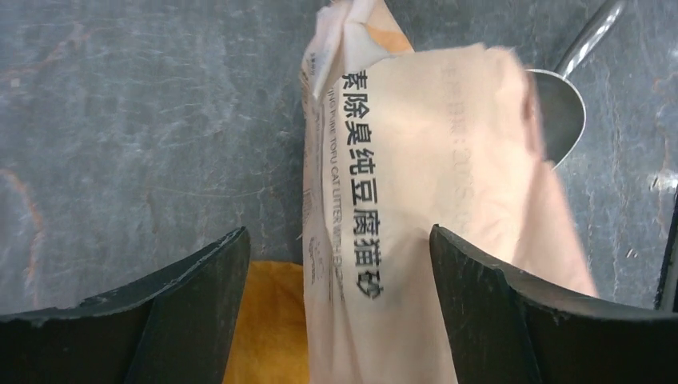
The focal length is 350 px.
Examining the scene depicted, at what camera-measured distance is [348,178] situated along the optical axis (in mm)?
144

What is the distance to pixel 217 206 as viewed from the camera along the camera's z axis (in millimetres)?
336

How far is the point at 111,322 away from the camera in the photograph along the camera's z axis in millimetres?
60

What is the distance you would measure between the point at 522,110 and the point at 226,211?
0.27m

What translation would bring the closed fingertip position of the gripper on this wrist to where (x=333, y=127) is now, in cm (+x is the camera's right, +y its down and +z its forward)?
(-0.3, -4.7, 0.0)

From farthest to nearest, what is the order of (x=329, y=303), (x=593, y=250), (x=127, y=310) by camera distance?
(x=593, y=250) → (x=329, y=303) → (x=127, y=310)

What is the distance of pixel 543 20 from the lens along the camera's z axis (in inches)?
12.94

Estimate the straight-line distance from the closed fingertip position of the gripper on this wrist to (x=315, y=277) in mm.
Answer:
25

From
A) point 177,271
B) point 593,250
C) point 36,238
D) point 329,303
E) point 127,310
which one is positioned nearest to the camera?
point 127,310

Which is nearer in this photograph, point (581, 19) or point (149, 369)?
point (149, 369)

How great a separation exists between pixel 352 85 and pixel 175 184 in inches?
10.02

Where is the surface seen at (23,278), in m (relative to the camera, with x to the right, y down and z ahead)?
(-0.320, 0.086, 0.341)

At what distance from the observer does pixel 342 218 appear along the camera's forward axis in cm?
14.2

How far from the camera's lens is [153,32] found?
0.35 metres

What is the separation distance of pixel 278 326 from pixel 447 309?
193 millimetres

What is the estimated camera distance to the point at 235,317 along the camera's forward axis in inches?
5.07

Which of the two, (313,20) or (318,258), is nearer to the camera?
(318,258)

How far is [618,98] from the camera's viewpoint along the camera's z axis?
322 millimetres

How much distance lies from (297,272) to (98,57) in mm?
297

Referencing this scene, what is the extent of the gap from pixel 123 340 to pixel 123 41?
384mm

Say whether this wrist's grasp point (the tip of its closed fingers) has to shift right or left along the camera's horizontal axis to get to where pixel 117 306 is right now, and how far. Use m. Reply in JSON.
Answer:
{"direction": "left", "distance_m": 0.045}

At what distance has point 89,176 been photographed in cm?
34.3

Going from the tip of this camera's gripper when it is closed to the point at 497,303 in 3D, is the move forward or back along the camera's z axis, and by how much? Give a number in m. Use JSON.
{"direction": "back", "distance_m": 0.063}

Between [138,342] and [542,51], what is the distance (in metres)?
0.38

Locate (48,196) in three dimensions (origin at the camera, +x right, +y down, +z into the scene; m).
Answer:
(-0.298, 0.004, 0.344)

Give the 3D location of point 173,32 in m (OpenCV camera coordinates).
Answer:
(-0.173, -0.162, 0.345)

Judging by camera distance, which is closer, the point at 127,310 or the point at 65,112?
the point at 127,310
